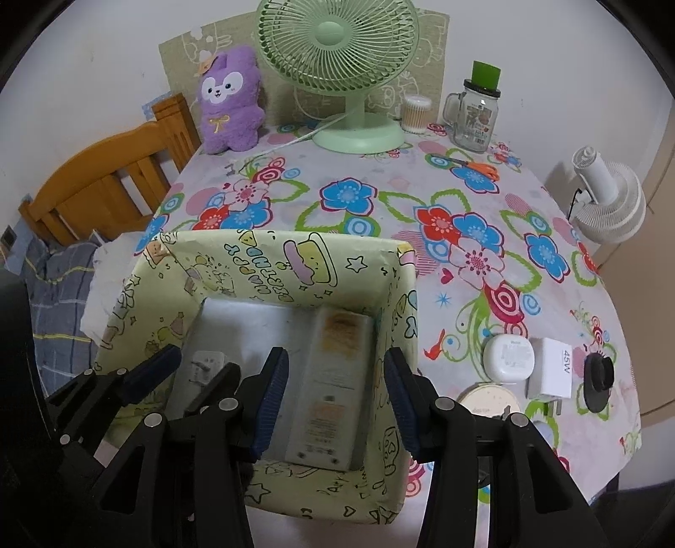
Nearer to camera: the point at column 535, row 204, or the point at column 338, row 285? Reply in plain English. In the comparison between the point at column 535, row 204 and the point at column 338, row 285, the closer to the camera is the point at column 338, row 285.
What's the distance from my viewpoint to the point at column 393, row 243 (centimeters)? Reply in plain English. The distance between the lens and the point at column 393, row 243 is 15 cm.
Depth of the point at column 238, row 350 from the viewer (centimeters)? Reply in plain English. The z-distance from the camera to the point at column 238, row 350 is 21 cm.
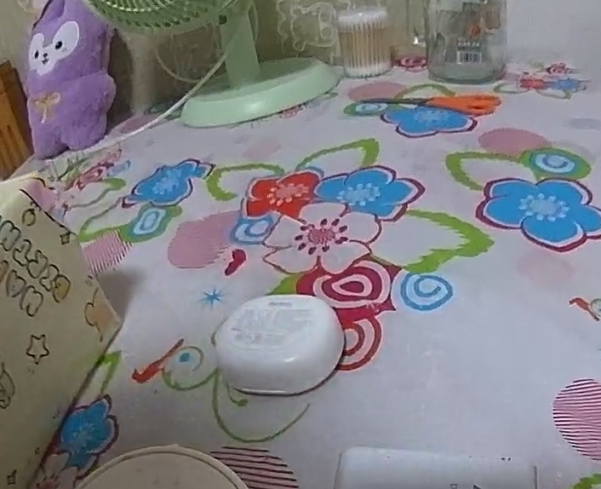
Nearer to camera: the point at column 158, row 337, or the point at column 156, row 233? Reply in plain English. In the comparison between the point at column 158, row 337 and the point at column 156, row 233, the closer to the camera is the point at column 158, row 337.
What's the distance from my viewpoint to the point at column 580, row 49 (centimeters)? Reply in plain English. The distance between the lens and the point at column 580, row 49 is 58 cm.
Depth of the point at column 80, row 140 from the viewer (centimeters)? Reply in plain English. The z-distance from the camera to the point at column 80, row 140 is 61 cm.
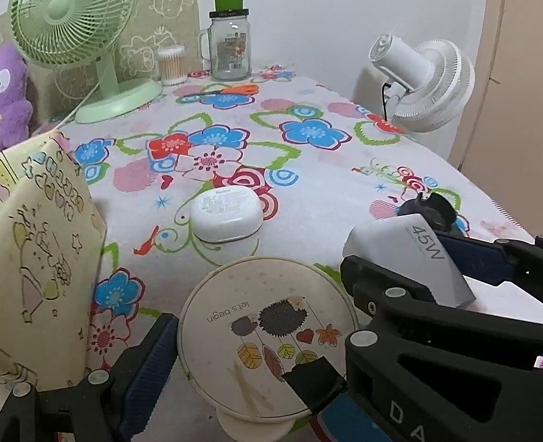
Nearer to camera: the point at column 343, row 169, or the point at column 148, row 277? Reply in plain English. In the comparison between the point at column 343, row 169 and the point at column 148, row 277, the closer to the camera is the point at column 148, row 277.
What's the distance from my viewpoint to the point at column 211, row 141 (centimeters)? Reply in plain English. The distance between the lens and the point at column 211, row 141 is 32 cm.
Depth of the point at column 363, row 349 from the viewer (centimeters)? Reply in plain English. The z-distance from the camera to the point at column 363, row 349 is 6 cm.
